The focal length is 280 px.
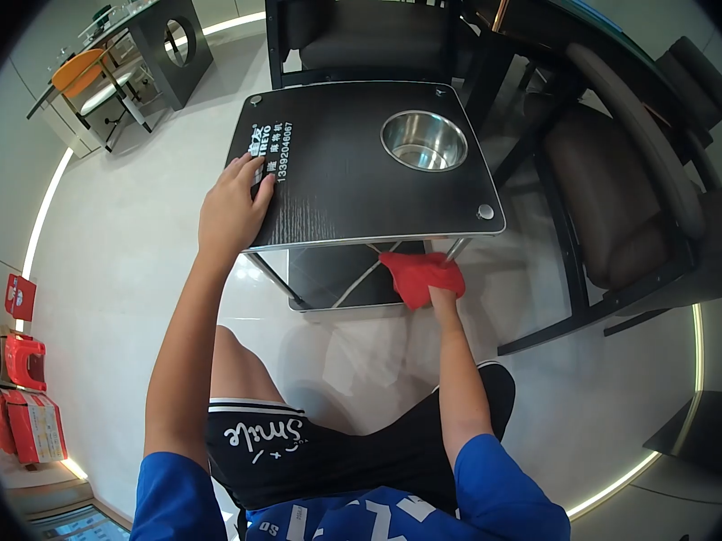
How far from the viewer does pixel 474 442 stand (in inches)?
12.32

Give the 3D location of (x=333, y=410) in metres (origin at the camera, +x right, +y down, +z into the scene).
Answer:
(-0.084, 0.403, 0.726)

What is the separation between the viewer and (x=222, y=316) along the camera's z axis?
2.654ft

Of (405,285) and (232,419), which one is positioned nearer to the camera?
(232,419)

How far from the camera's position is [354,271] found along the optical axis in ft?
2.519

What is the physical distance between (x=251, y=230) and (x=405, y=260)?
15.21 inches

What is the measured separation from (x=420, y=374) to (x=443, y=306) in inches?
12.88

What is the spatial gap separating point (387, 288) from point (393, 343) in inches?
6.81

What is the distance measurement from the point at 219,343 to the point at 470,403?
1.479 feet

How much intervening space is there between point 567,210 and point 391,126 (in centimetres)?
40.3

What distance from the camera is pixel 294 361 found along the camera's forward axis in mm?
755

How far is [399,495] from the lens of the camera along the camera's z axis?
0.316 m

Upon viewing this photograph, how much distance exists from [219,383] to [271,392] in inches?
4.69

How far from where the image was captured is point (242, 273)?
862mm

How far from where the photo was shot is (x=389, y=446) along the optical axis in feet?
1.415

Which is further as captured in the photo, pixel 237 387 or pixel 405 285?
pixel 405 285

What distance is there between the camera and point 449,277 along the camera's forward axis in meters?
0.546

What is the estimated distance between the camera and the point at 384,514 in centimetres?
27.0

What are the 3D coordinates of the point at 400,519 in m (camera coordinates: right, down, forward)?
(0.047, 0.330, 0.252)

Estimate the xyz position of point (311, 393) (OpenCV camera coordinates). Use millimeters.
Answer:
(-147, 355, 737)
